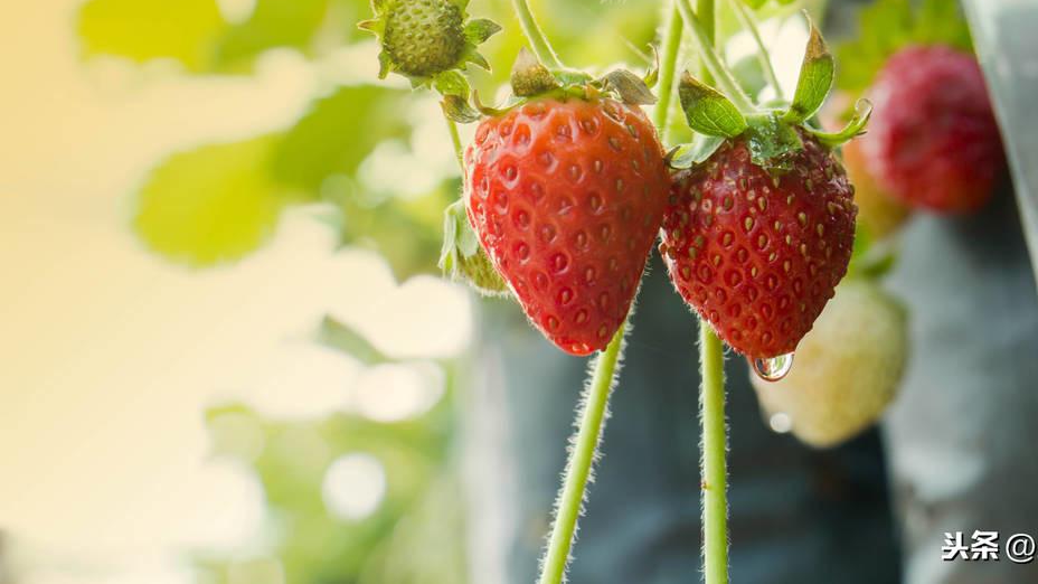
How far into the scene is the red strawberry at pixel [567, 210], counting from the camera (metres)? 0.282
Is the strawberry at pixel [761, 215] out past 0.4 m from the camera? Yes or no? no
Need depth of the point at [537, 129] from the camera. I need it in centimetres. 28.5
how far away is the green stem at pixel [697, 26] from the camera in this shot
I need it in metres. 0.295
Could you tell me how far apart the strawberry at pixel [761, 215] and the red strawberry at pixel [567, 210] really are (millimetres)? 29
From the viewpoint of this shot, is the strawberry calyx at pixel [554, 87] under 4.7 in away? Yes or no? no
